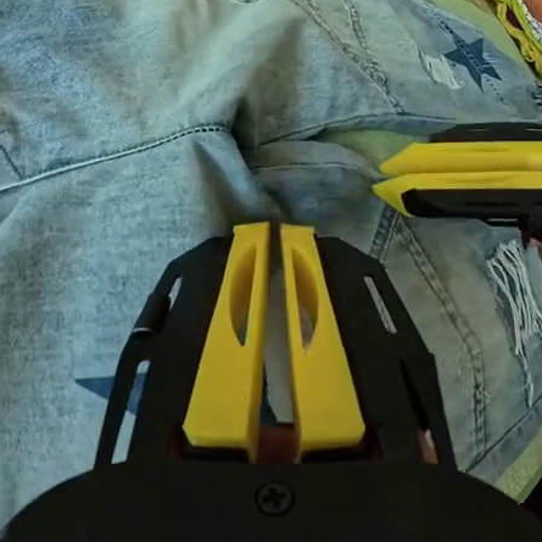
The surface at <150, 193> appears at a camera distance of 0.153 m.
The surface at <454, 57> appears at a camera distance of 0.358 m.
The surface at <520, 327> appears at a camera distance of 0.282 m.
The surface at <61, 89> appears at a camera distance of 0.161 m.
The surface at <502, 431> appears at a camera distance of 0.244 m.
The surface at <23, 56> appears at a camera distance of 0.157 m.
